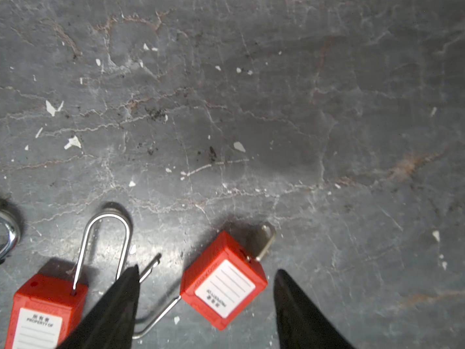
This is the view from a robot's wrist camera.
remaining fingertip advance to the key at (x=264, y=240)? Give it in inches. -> Approximately 1.8 inches
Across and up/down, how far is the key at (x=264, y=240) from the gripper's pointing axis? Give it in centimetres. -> Right by 4.1 centimetres; down by 3.0 centimetres
